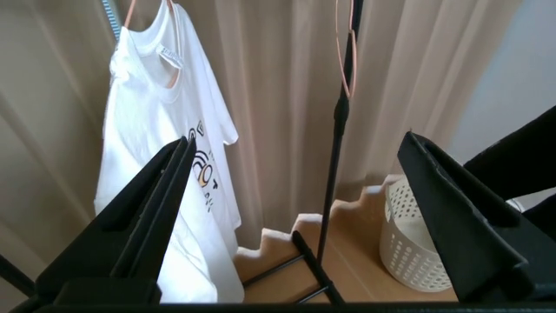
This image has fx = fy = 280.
The camera sees the spot at [489, 48] at a depth of 1174 millimeters.
The spot at [439, 276] lies at roughly 1007 millimeters from the camera.
Of the spot at [314, 63] and the spot at [307, 243], the one farther from the camera is the spot at [307, 243].
The camera's distance to the spot at [369, 178] comes out to 1432 millimeters.
Comparing the spot at [413, 63] with the spot at [499, 92], the nearer to the camera is the spot at [413, 63].
The estimated distance from the spot at [413, 63] to the spot at [489, 48] is 446 millimeters.
Measured in 3D, the distance from the spot at [314, 63] to the spot at [307, 243] is 834 millimeters.
